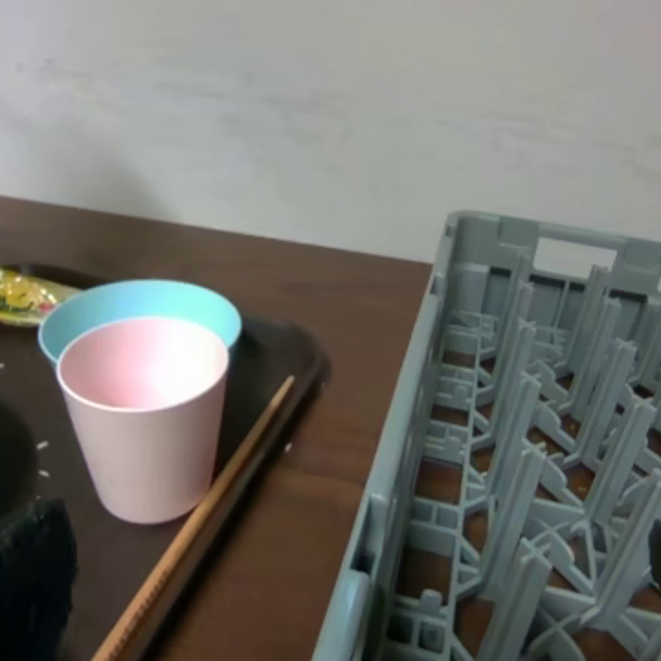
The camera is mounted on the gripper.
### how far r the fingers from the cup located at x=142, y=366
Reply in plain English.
The gap between the jaw tips and the cup located at x=142, y=366 is about 23.5 cm.

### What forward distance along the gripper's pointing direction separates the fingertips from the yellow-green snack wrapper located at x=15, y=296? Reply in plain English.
Along the gripper's pointing direction, the yellow-green snack wrapper located at x=15, y=296 lies ahead of the fingertips by 34.4 cm.

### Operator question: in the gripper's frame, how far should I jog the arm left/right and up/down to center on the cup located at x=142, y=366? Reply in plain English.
The alignment correction needed for the cup located at x=142, y=366 in the gripper's frame is 10.9 cm left and 7.3 cm down.

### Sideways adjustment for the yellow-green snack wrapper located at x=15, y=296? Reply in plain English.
The lateral move that lines the hand up with the yellow-green snack wrapper located at x=15, y=296 is 25.9 cm left.

